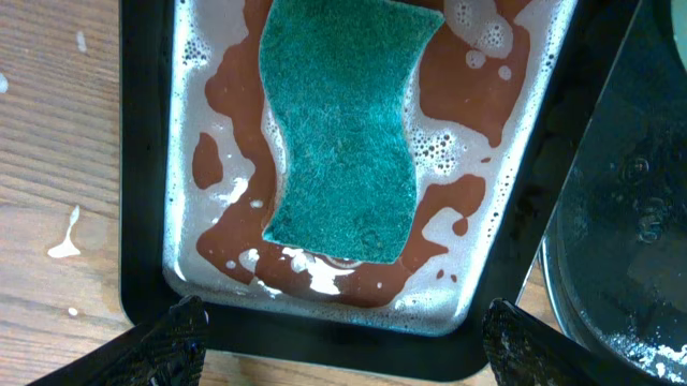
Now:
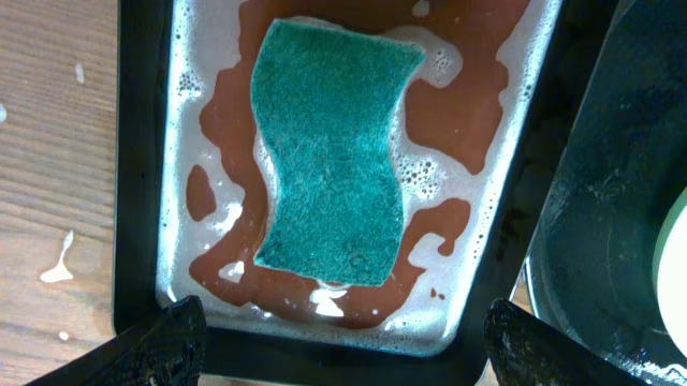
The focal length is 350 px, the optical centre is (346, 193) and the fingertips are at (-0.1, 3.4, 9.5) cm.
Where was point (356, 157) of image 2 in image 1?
[368, 128]
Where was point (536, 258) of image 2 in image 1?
[553, 238]
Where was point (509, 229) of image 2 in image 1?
[526, 207]
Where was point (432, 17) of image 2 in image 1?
out of view
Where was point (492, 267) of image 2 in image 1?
[506, 246]
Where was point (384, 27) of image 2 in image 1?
out of view
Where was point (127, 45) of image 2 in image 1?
[129, 8]
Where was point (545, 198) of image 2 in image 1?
[566, 175]
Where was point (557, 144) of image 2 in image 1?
[582, 115]
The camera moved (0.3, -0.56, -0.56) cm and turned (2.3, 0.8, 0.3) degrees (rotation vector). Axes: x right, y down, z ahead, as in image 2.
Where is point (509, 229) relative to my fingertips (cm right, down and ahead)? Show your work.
Match in image 1: (526, 207)
Lens distortion: small, but there's too little parallax to triangulate reliably
Depth by eye ≈ 18.2 cm
Right of the camera = (x - centre x) * depth / focal length = (509 - 346) * 18.2 / 350 = 8.5 cm
Down from the camera = (y - centre y) * depth / focal length = (229 - 193) * 18.2 / 350 = 1.9 cm
From the fingertips = (right, down, depth) - fingertips = (8.5, 1.9, 18.2) - (-0.1, 3.4, 9.5) = (8.6, -1.5, 8.7) cm
Between the fingers? no
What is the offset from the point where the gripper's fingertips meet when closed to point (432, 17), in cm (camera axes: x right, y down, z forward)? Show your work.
Match in image 1: out of view, so can't triangulate
Depth by eye ≈ 16.2 cm
Right of the camera = (x - centre x) * depth / focal length = (432 - 346) * 16.2 / 350 = 4.0 cm
Down from the camera = (y - centre y) * depth / focal length = (17 - 193) * 16.2 / 350 = -8.1 cm
From the fingertips = (right, down, depth) - fingertips = (4.0, -8.1, 16.2) - (-0.1, 3.4, 9.5) = (4.1, -11.5, 6.7) cm
Between the fingers? no
